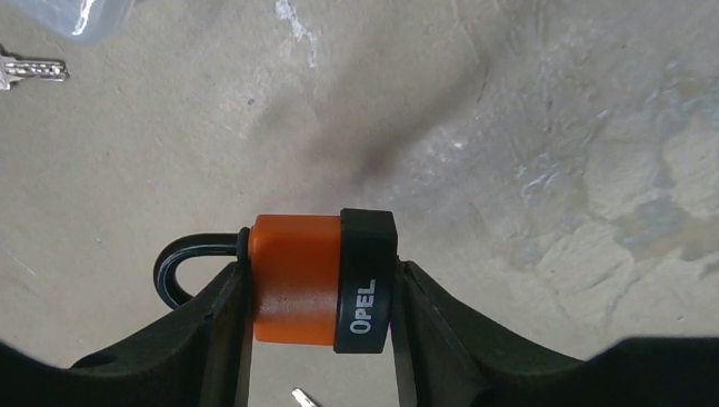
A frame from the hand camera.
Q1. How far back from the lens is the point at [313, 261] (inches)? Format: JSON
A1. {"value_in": 5.3}

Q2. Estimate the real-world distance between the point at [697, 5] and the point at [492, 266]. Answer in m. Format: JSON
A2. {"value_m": 0.112}

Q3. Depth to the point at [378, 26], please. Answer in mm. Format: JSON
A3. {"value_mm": 151}

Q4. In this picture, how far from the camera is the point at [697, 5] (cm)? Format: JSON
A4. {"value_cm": 13.7}

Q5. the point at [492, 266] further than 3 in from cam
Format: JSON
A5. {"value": true}

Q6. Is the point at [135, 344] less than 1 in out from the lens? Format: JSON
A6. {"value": false}

